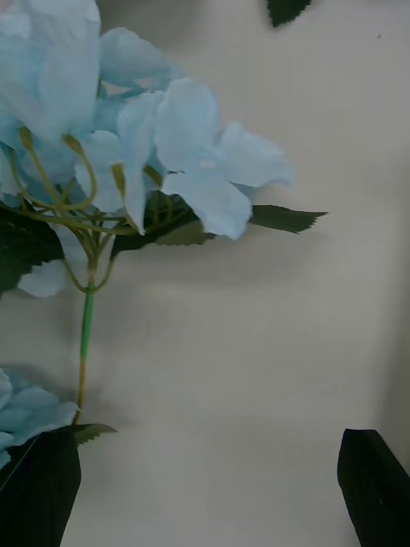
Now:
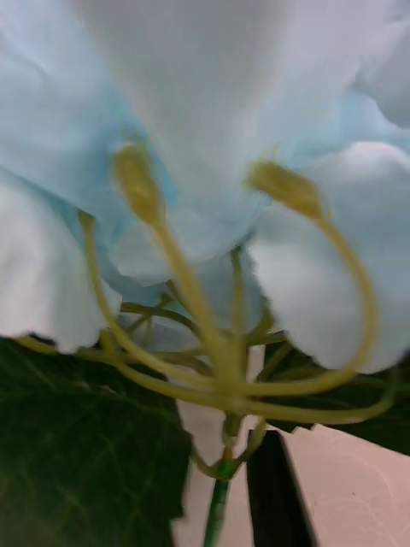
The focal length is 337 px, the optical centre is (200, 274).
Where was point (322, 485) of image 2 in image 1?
[155, 319]
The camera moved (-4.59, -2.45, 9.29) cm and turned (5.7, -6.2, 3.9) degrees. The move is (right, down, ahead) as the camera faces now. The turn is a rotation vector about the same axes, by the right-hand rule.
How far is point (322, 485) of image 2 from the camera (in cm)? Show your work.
Same point in image 1: (155, 319)
Lens distortion: small
Without the rotation = (155, 319) rotated by (-5.7, 6.2, -3.9) degrees = (196, 355)
Parallax in y = 355 - 485 = -130 px
Pixels from centre = 355 - 274 = 81 px
Depth = (focal length * move down - pixels from centre * move ahead) / parallax = (337 * (-2.45) - 81 * 9.29) / (-130) = (-825.65 - 752.49) / (-130) = -1578.14 / (-130) = 12.1 cm
